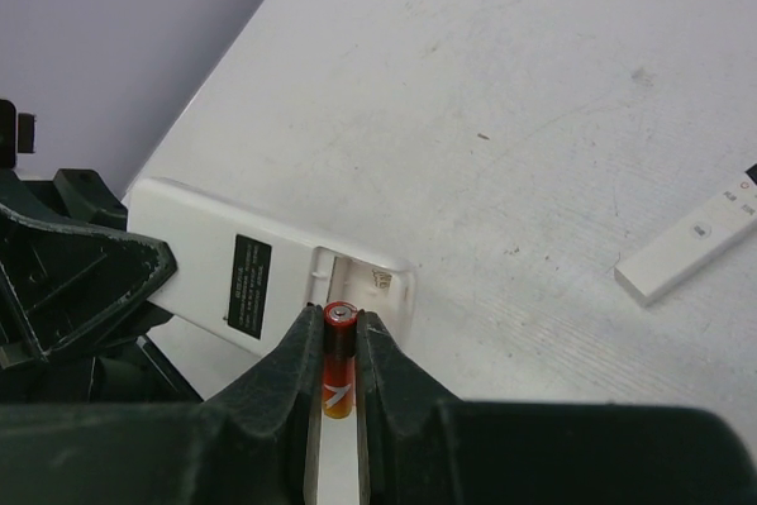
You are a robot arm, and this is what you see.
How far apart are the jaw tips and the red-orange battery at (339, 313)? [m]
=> It's 0.008 metres.
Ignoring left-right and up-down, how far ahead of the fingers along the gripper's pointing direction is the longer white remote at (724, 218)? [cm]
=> Approximately 13.9 centimetres.
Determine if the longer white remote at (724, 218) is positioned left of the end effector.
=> no
